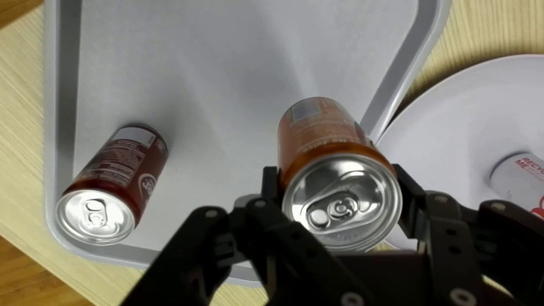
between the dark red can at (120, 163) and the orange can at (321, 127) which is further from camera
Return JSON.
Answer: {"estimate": "dark red can"}
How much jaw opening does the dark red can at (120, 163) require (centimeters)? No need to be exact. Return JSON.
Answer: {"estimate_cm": 6}
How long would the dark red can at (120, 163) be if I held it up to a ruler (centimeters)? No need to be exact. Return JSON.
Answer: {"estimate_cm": 11}
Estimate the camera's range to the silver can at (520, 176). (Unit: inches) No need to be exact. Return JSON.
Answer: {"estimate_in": 13}
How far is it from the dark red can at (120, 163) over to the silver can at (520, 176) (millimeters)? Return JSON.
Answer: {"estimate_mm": 385}
